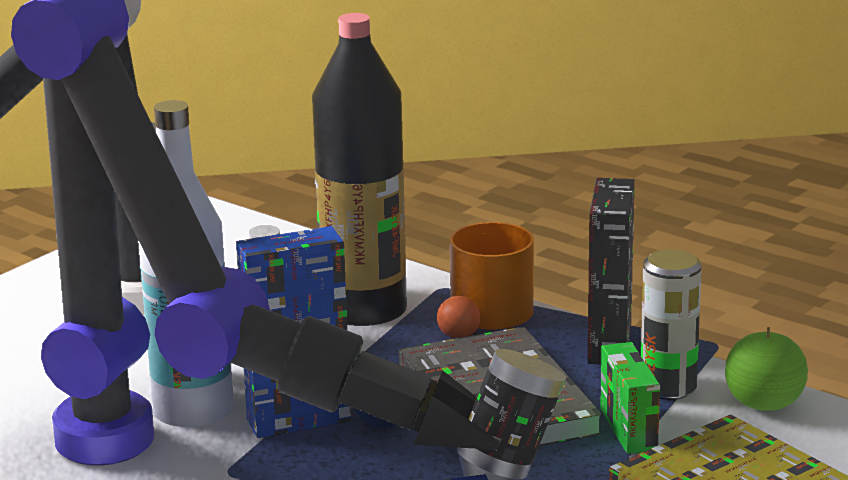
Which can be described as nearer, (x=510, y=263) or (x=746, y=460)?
(x=746, y=460)

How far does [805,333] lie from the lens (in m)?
3.594

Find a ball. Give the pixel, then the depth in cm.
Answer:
(458, 317), 204.9 cm

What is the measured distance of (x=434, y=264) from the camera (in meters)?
3.881

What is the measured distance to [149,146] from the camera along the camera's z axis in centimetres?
171.6

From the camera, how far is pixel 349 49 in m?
2.017

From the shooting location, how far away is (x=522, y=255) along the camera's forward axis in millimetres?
2073

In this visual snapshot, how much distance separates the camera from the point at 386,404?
5.530ft

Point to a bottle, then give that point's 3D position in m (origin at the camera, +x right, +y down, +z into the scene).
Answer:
(362, 172), at (-0.060, -0.066, 2.040)

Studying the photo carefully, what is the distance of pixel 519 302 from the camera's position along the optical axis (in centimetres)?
209.1

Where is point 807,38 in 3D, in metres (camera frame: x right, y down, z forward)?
(0.798, -0.419, 4.349)

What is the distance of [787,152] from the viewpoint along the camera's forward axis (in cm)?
435.2

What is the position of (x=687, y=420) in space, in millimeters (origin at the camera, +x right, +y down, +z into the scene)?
(242, 166, 1918)

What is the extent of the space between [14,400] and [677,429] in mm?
624

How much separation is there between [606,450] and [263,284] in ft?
1.116

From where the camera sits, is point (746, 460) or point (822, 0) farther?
point (822, 0)

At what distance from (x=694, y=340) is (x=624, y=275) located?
9.5 centimetres

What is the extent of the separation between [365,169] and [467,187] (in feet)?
7.153

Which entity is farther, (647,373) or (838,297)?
(838,297)
